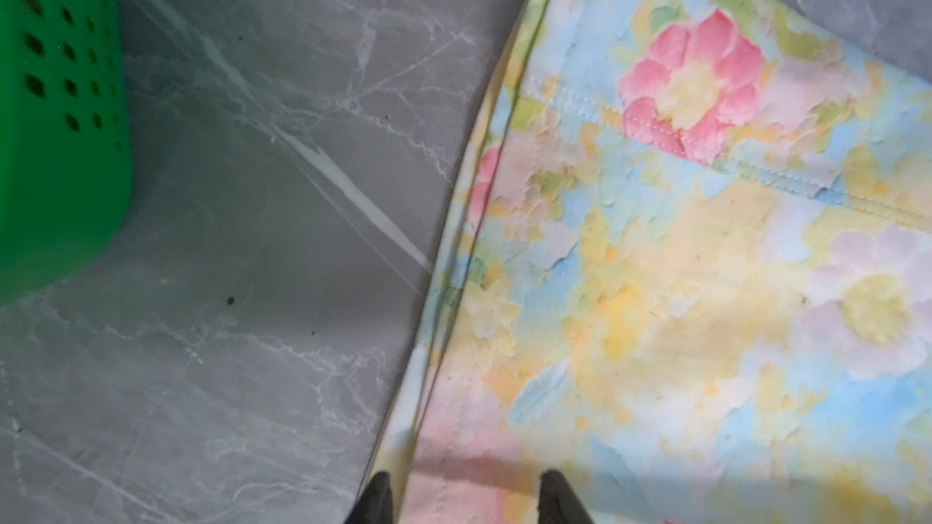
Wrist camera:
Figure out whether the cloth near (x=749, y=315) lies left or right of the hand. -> Right.
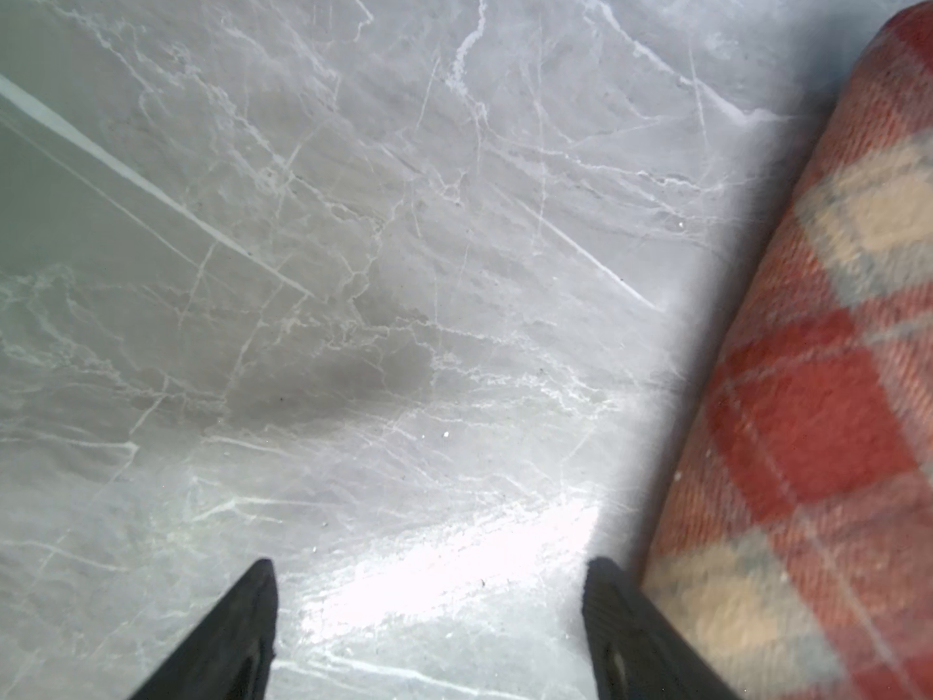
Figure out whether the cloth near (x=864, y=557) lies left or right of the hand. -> Right.
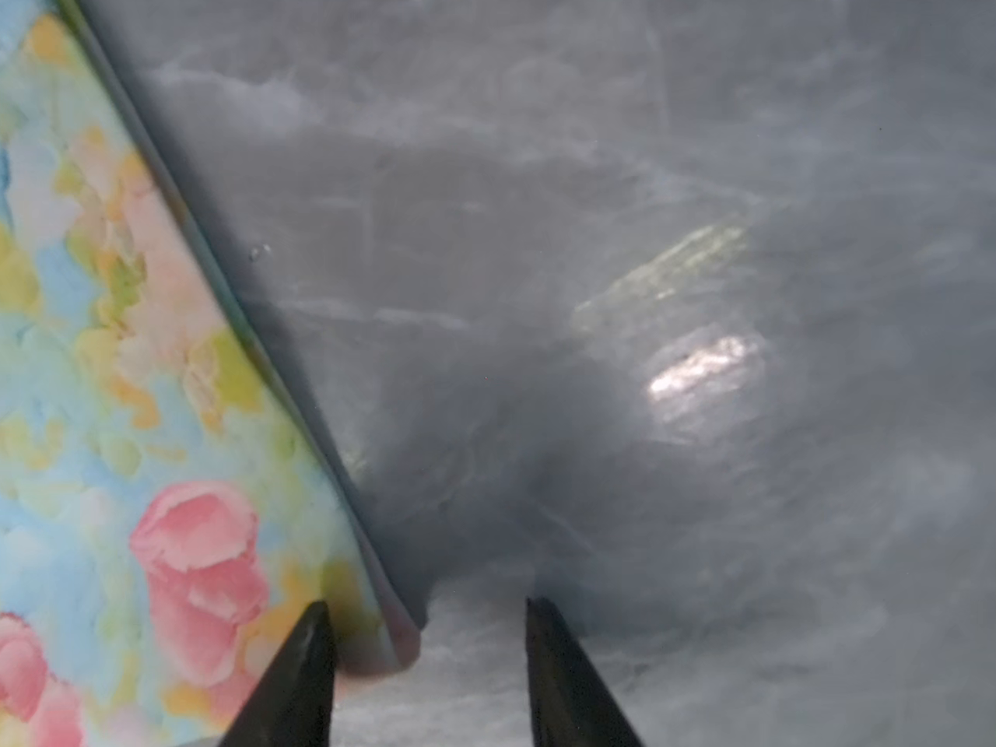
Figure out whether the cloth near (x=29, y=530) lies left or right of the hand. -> Left.
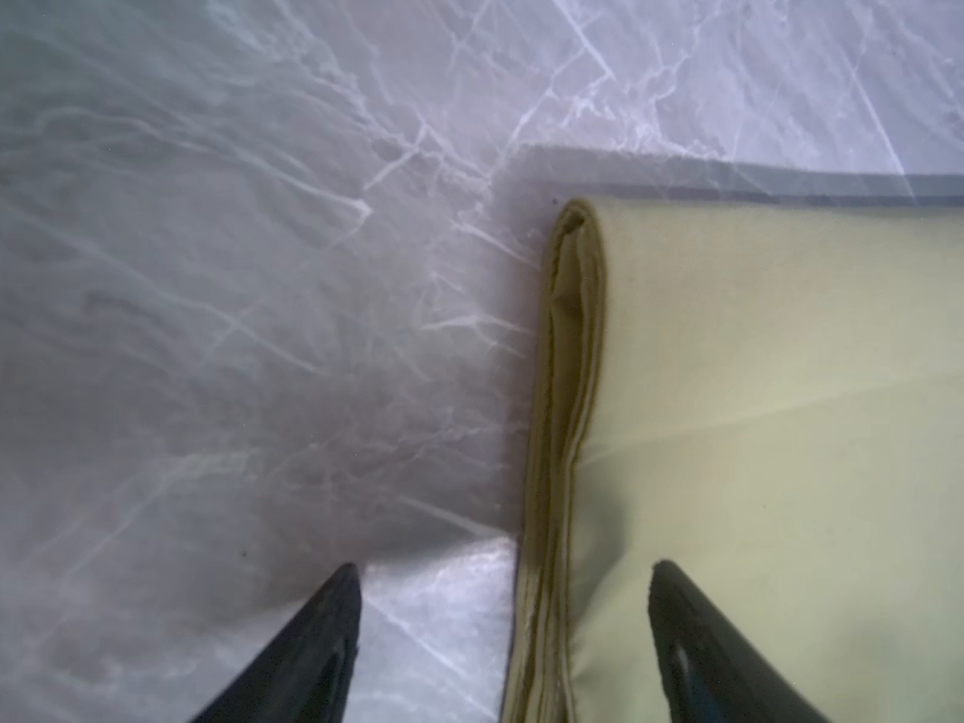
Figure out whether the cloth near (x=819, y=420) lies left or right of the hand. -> Right.
